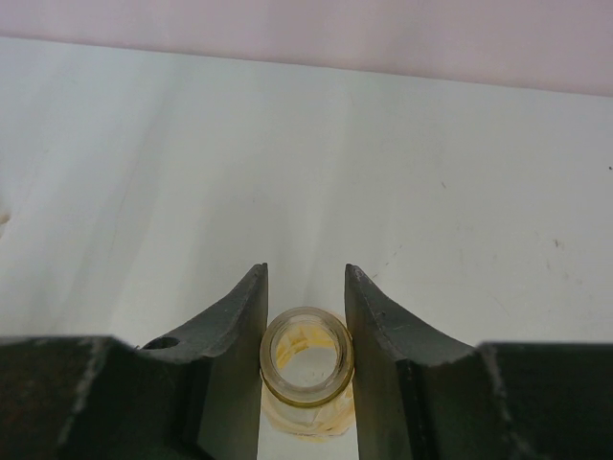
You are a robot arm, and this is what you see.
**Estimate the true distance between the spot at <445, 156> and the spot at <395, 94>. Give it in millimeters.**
roughly 120 millimeters

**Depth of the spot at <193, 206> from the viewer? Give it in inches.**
roughly 17.2 inches

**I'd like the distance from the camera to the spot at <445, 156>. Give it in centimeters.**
roughly 46.5 centimeters

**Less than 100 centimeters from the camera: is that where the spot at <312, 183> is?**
yes

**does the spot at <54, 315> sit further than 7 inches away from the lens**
yes

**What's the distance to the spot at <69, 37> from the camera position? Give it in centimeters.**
roughly 56.7 centimeters

